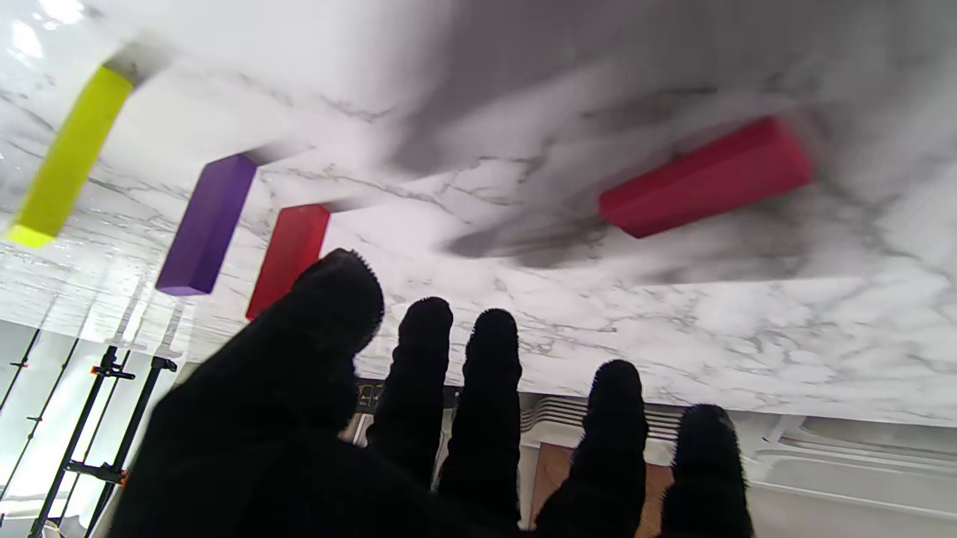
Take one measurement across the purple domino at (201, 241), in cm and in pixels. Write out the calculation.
Physical span ≈ 4.4 cm
Edges: (180, 295), (235, 155)
Span in pixels = √((235 - 180)² + (295 - 155)²) = 150 px
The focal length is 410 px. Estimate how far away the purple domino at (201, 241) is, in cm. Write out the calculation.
Depth = focal length × physical span / span in pixels = 410 × 4.4 / 150 = 12.0 cm
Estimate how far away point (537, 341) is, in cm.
28.0
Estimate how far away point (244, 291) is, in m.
0.272
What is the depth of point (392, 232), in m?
0.156
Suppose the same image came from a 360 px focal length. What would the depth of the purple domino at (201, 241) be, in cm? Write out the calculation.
Depth = focal length × physical span / span in pixels = 360 × 4.4 / 150 = 10.6 cm
